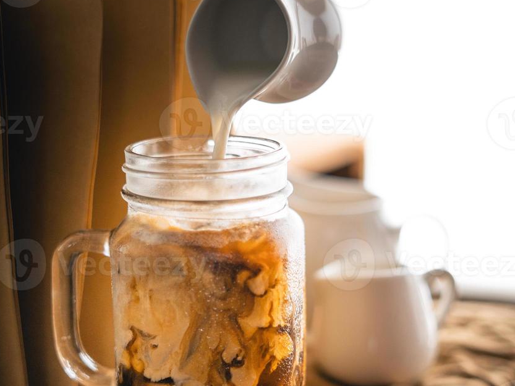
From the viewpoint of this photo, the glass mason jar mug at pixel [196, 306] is 16.3 inches away.
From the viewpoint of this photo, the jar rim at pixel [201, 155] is 18.0 inches away.
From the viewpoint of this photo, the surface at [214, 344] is 16.5 inches away.
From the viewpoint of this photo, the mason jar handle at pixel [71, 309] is 18.1 inches away.
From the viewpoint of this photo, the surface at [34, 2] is 17.6 inches away.
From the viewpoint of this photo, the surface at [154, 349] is 16.7 inches away.
